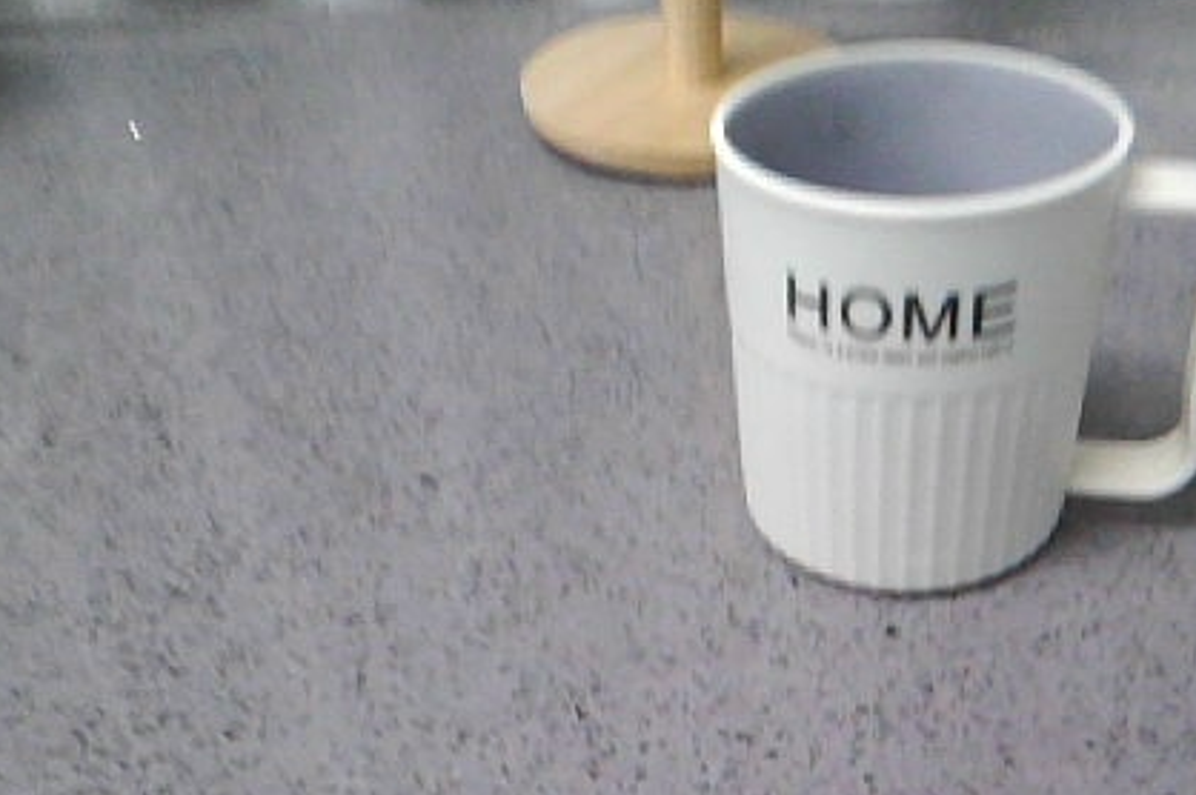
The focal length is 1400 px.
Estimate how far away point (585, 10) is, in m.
0.623
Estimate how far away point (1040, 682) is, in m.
0.288
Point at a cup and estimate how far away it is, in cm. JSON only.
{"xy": [888, 447], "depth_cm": 28.2}
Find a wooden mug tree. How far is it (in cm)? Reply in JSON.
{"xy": [622, 92], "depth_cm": 50.7}
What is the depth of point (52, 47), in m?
0.602
